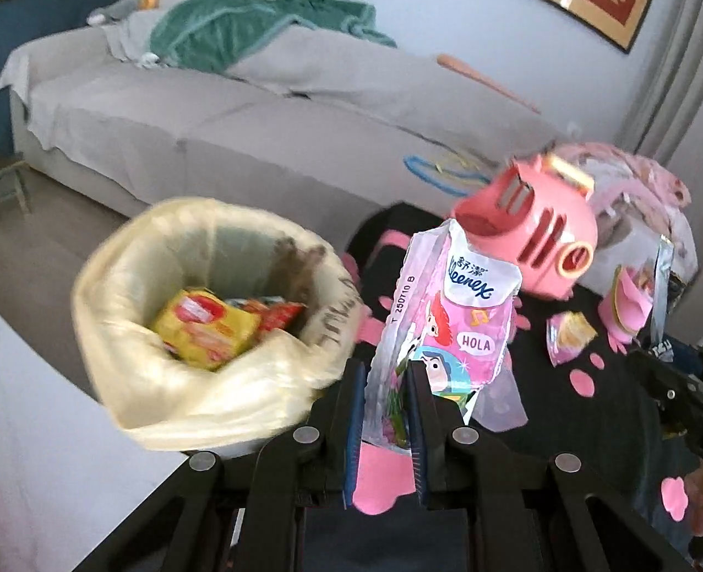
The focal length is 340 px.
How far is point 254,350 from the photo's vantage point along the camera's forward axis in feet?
0.73

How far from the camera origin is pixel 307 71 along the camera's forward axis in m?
1.09

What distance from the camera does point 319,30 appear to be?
1.02 meters

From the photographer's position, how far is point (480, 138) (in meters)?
1.08

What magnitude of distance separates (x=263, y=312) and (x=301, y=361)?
0.336ft

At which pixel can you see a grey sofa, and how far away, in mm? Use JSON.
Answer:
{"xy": [217, 117], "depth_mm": 814}

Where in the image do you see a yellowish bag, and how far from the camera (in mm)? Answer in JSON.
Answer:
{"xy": [124, 293], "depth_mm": 231}

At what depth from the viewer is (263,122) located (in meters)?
0.85

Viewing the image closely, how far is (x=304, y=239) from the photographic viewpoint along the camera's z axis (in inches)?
13.96

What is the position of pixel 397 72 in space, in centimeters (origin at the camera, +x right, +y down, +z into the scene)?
(15.0, -77.8, 104.8)

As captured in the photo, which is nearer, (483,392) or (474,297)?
(474,297)

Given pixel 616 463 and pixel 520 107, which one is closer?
pixel 616 463

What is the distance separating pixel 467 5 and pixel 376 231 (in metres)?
1.20

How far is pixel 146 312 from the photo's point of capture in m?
0.26

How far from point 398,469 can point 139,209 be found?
3.467ft

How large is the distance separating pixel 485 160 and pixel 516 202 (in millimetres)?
750

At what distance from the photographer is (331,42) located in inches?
40.48

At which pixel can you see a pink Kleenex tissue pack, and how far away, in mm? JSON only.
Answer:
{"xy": [451, 316], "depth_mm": 149}

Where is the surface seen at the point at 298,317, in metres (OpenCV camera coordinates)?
(-0.052, 0.030, 0.325)

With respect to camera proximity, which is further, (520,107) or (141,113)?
(520,107)
